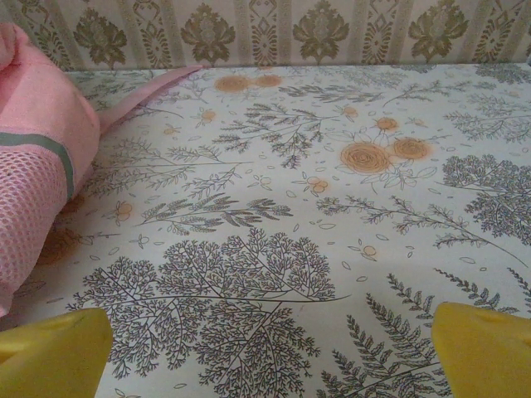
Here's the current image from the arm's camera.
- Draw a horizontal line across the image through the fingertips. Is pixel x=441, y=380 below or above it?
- Below
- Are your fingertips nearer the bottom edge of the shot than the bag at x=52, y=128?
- Yes
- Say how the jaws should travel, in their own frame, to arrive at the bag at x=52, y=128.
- Left: 12.7 centimeters, up: 2.9 centimeters, forward: 12.0 centimeters
